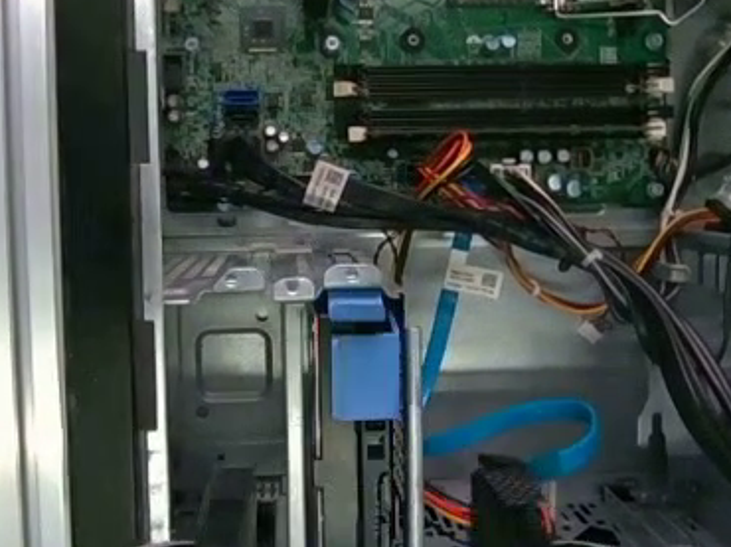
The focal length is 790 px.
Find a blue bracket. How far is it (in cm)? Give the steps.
Location: (366, 348)
Edges: (364, 288), (368, 418)
Span in pixels = √((368 - 364)² + (418 - 288)²) = 130 px
True span ≈ 4.0 cm
Distance = focal length · true span / span in pixels = 790 · 4.0 / 130 = 24.3 cm
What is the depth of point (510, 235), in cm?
32.0
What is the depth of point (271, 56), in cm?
37.1
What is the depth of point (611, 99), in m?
0.37
